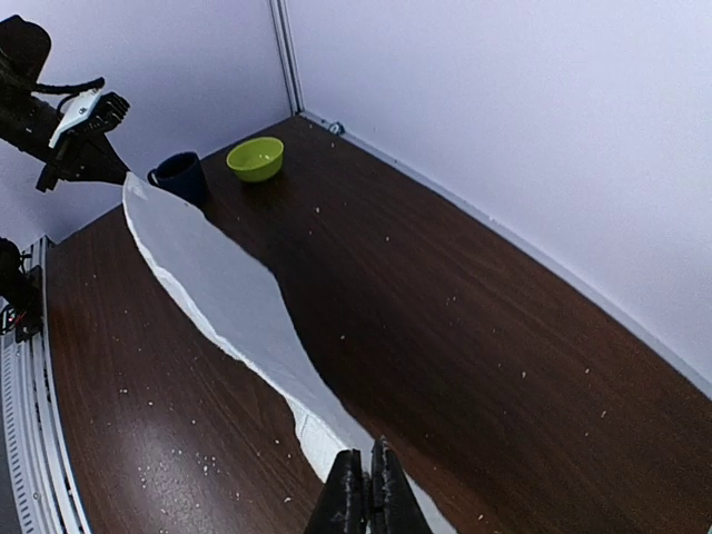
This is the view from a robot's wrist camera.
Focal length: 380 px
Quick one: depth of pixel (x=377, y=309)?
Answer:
Approximately 0.484 m.
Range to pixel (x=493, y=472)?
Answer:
Approximately 0.333 m.
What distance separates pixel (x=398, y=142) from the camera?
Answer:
Approximately 0.699 m.
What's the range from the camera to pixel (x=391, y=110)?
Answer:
Approximately 0.666 m.
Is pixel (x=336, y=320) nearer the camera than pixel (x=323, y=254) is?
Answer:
Yes.
